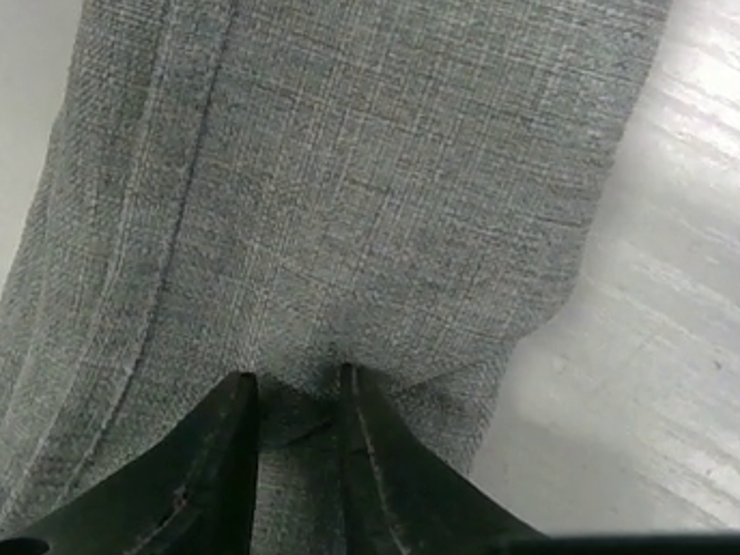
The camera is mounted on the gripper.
Straight-line distance, gripper fingertips to the cloth located at 366,80? In centimeters, please. Answer: 5.4
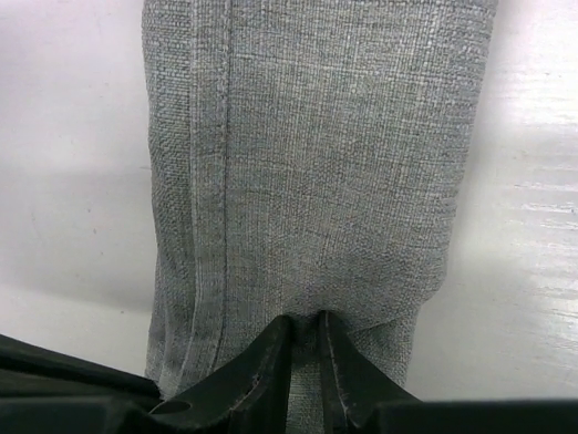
Straight-line distance, gripper fingertips to the case located at 319,156? In centimeters, please. Answer: 5.6
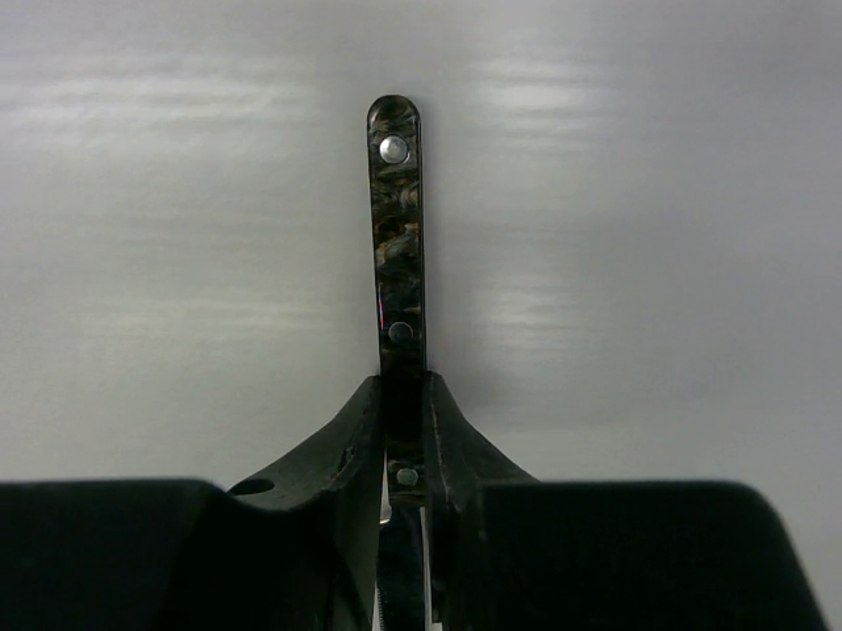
Straight-line distance, gripper fingertips to the knife handle located at 397,250? In centimeters, please. Answer: 4.0
